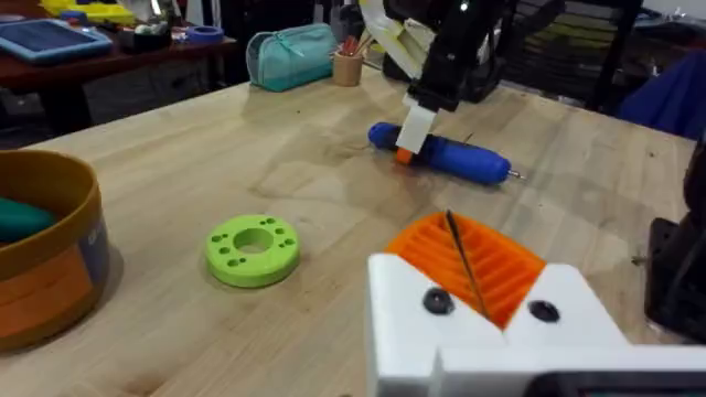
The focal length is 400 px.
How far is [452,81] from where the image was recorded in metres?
0.465

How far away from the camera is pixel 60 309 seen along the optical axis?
29.7 centimetres

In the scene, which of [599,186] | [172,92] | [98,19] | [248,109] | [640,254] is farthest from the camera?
[172,92]

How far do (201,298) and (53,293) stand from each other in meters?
0.105

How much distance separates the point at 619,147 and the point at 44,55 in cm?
124.7

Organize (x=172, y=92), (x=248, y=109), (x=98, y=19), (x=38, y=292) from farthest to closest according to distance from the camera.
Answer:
(x=172, y=92), (x=98, y=19), (x=248, y=109), (x=38, y=292)

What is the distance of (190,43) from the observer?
1.157 m

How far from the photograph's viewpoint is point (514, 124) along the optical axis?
750 millimetres

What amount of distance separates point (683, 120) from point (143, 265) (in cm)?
140.6

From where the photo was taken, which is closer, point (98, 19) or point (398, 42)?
point (398, 42)

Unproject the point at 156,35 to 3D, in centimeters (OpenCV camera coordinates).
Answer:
(-51.5, -44.4, 106.8)

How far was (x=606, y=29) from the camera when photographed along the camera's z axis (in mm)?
1362

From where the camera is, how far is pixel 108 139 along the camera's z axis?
54.9cm

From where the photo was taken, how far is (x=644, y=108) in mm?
1212

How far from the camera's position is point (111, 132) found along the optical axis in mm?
564

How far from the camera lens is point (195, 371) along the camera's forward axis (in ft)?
0.967

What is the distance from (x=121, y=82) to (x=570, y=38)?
2.460 metres

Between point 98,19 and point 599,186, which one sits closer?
point 599,186

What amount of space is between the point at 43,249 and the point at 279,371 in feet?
0.597

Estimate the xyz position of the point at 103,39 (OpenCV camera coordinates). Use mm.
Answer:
(-652, -432, 1060)

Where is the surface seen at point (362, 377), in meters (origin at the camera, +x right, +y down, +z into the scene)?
(0.010, 0.133, 0.305)

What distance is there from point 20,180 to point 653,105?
58.36 inches

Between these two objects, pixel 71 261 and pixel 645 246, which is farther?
pixel 645 246
